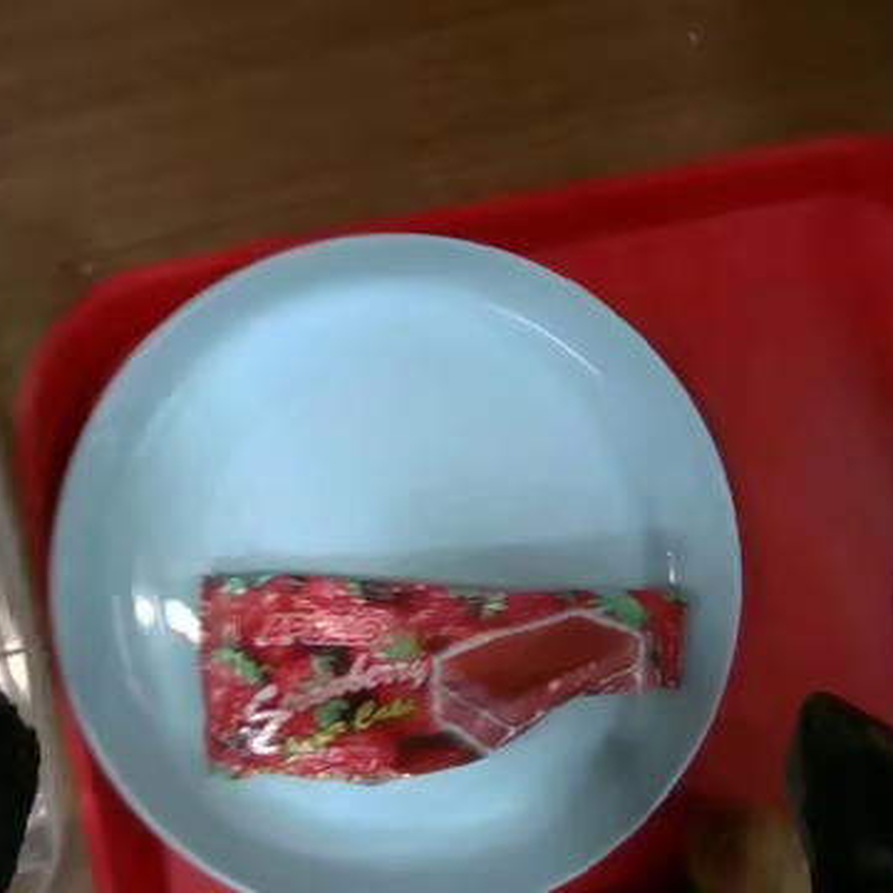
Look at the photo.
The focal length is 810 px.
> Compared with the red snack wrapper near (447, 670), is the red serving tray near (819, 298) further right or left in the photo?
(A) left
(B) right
(B) right
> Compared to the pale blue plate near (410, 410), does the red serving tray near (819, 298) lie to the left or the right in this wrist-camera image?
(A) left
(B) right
(B) right
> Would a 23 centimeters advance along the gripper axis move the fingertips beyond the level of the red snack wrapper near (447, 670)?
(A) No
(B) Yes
(B) Yes
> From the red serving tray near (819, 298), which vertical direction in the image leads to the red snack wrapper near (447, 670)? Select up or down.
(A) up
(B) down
(B) down
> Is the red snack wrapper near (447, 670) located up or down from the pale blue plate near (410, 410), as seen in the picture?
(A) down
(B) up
(A) down
